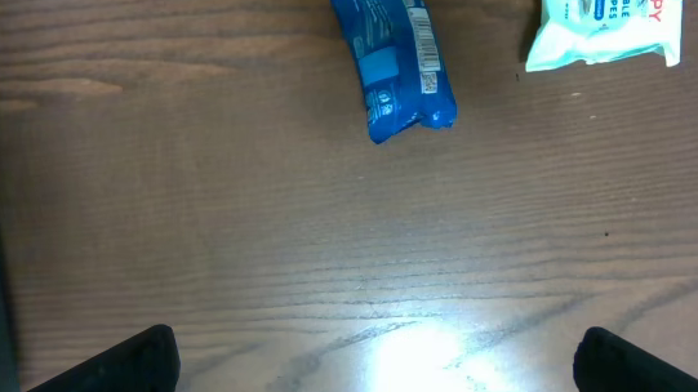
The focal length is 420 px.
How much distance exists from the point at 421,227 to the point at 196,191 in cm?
15.1

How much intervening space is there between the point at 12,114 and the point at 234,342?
8.50 inches

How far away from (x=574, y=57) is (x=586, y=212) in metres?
0.10

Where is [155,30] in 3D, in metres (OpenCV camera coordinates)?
(-0.126, -0.108, 0.282)

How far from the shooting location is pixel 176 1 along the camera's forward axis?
280mm

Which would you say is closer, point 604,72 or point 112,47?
point 604,72

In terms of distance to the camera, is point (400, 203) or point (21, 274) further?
point (21, 274)

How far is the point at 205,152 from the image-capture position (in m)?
0.28

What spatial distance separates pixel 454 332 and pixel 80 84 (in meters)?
0.30

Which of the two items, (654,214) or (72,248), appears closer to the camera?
(654,214)

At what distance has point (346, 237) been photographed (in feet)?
0.91

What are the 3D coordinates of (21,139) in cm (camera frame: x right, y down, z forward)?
(-22.2, -3.8, 29.6)

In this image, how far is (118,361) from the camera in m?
0.08

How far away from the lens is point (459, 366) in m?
0.27

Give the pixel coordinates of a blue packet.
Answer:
[390, 54]

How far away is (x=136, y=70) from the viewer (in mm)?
285

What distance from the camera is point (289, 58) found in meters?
0.27

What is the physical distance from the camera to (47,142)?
0.966 feet
